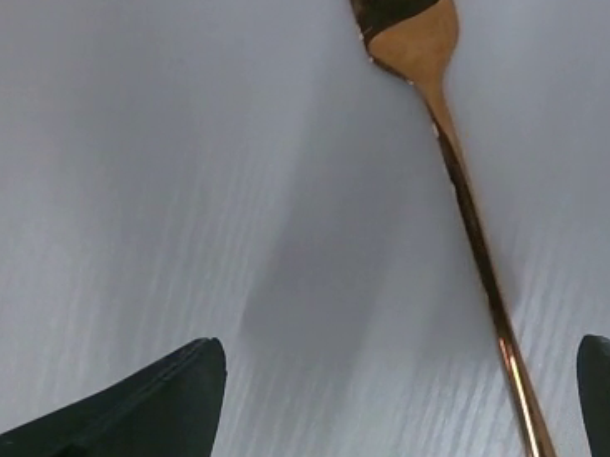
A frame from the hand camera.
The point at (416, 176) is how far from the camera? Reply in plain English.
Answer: The camera is separated from the point at (416, 176) by 15.8 centimetres.
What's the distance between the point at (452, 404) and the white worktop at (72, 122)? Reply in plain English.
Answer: The segment joining the point at (452, 404) and the white worktop at (72, 122) has a length of 11.6 centimetres.
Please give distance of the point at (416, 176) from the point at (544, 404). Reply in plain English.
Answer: The Euclidean distance from the point at (416, 176) to the point at (544, 404) measures 7.1 centimetres.
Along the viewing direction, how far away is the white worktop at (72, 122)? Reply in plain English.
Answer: Seen from the camera, the white worktop at (72, 122) lies at a depth of 15.7 centimetres.
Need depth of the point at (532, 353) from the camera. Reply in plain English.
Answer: The camera is separated from the point at (532, 353) by 16.5 centimetres.
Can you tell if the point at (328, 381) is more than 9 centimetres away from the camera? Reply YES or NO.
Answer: YES
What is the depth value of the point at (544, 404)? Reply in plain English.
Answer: The range from the camera to the point at (544, 404) is 16.7 centimetres.
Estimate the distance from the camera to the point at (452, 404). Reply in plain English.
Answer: The estimated depth of the point at (452, 404) from the camera is 16.7 centimetres.
